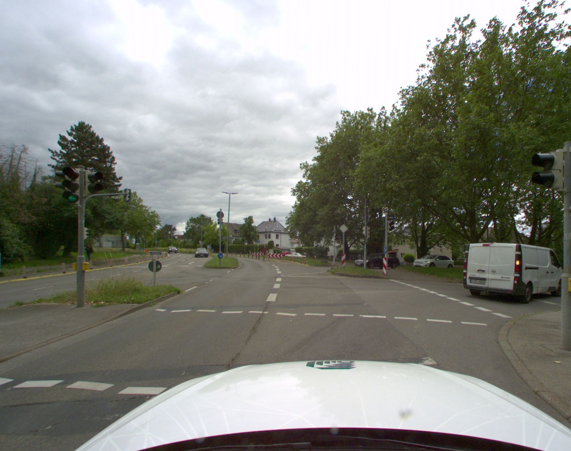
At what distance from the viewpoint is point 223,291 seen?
36.8 feet

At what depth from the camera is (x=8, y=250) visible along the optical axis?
78.8 feet

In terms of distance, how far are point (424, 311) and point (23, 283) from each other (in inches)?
734

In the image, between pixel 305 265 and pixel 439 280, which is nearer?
pixel 439 280

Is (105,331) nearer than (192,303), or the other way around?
(105,331)

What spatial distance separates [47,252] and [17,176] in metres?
10.0

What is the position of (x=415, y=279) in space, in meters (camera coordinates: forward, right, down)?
(14.87, 7.07, 2.84)

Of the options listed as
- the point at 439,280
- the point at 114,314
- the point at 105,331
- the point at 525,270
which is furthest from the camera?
the point at 439,280

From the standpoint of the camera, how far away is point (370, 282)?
12962 mm

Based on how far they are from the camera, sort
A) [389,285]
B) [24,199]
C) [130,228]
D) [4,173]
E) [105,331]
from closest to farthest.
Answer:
[105,331]
[389,285]
[4,173]
[24,199]
[130,228]

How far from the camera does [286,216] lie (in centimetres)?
5022

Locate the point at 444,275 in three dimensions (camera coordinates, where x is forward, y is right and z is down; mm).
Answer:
(16001, 9362, 2852)

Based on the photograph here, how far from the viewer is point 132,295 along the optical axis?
909 cm

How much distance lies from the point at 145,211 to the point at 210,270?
190 ft

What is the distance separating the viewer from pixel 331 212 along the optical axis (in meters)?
35.7

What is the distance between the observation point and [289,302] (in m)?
8.50

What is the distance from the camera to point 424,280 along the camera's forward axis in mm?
14645

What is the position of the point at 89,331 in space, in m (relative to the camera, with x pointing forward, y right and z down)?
(6.21, -3.73, 2.07)

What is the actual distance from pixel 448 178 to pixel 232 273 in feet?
45.3

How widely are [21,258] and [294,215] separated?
28.5 meters

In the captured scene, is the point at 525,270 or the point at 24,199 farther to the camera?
the point at 24,199

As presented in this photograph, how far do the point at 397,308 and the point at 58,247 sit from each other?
1420 inches

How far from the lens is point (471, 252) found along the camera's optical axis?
938 cm
